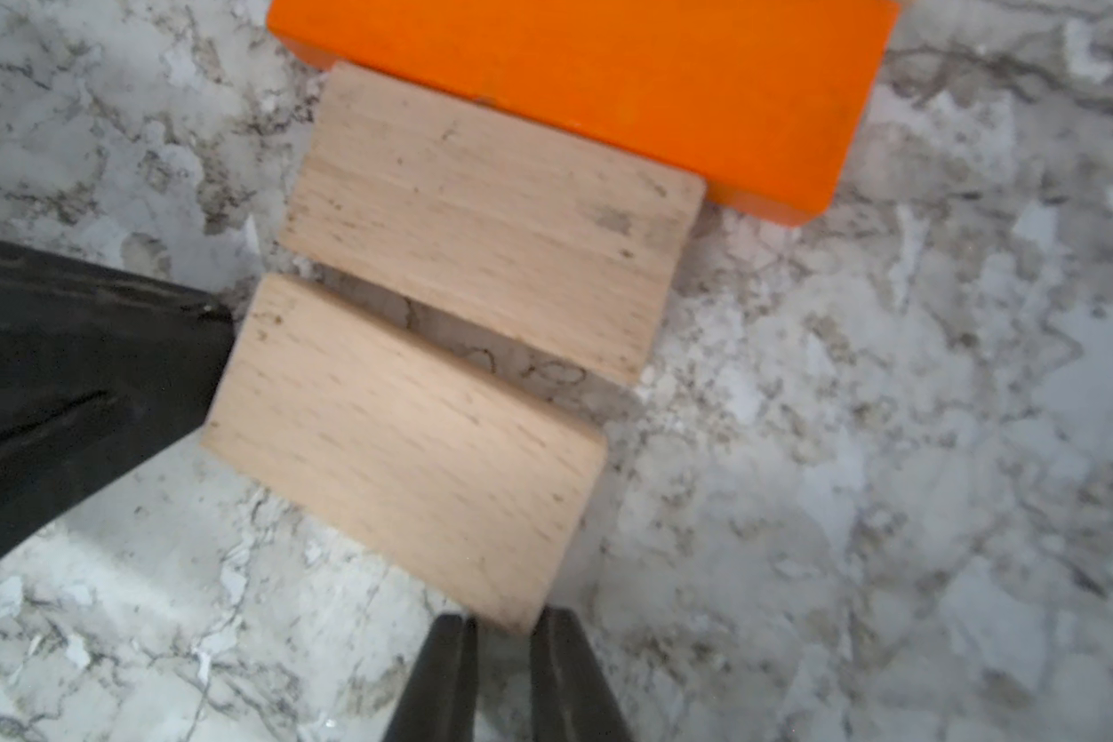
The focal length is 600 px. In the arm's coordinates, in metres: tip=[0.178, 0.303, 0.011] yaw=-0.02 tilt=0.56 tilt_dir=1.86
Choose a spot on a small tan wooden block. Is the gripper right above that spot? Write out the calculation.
Small tan wooden block: pixel (449, 468)
Where the gripper would land: (487, 649)
Gap right in the image ≈ -0.004 m
Gap up in the image ≈ 0.029 m
Image right, in the arm's axes = (cos(yaw), sin(yaw)) = (cos(-0.02), sin(-0.02)) = (1.000, -0.020)
Image up, in the arm's axes = (-sin(yaw), cos(yaw)) = (0.020, 1.000)
Move = gap right × image right + gap up × image up = -0.004 × (1.000, -0.020) + 0.029 × (0.020, 1.000) = (-0.003, 0.029) m
Goal = tip + move = (0.178, 0.303) + (-0.003, 0.029) = (0.175, 0.332) m
Length of the move = √((-0.003)² + 0.029²) = 0.029 m
Lined up (within 0.02 m)? 0.029 ≥ 0.02, so no
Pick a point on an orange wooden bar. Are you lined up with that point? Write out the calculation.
Orange wooden bar: pixel (651, 43)
Where the gripper would land: (487, 649)
Gap right in the image ≈ 0.025 m
Gap up in the image ≈ 0.085 m
Image right, in the arm's axes = (cos(yaw), sin(yaw)) = (cos(-0.02), sin(-0.02)) = (1.000, -0.020)
Image up, in the arm's axes = (-sin(yaw), cos(yaw)) = (0.020, 1.000)
Move = gap right × image right + gap up × image up = 0.025 × (1.000, -0.020) + 0.085 × (0.020, 1.000) = (0.027, 0.085) m
Goal = tip + move = (0.178, 0.303) + (0.027, 0.085) = (0.205, 0.388) m
Length of the move = √(0.027² + 0.085²) = 0.089 m
Lined up (within 0.02 m)? 0.089 ≥ 0.02, so no
